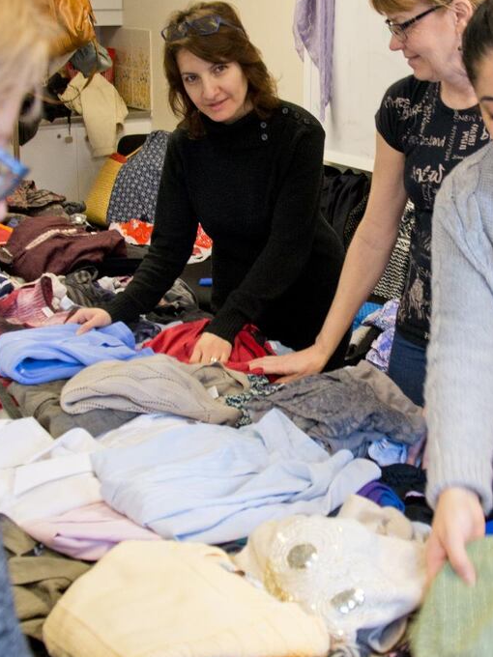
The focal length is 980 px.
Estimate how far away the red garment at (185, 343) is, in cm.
221.7
